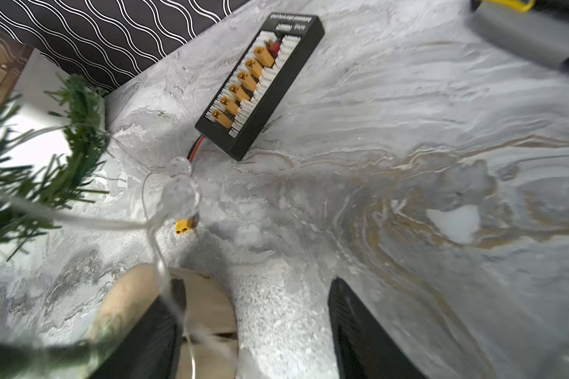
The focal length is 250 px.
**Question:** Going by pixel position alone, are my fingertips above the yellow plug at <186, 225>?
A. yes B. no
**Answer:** B. no

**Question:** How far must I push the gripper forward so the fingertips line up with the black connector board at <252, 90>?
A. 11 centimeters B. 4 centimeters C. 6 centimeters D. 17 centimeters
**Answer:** D. 17 centimeters

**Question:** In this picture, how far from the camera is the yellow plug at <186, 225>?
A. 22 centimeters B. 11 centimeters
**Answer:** A. 22 centimeters

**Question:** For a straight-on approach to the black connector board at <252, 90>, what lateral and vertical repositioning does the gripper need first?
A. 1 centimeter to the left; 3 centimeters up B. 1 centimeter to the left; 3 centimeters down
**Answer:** A. 1 centimeter to the left; 3 centimeters up

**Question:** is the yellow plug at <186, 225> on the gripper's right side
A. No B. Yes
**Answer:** A. No

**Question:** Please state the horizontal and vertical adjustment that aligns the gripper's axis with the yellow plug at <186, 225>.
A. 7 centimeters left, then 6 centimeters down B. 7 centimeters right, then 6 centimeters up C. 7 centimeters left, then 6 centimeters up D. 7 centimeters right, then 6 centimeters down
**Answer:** A. 7 centimeters left, then 6 centimeters down

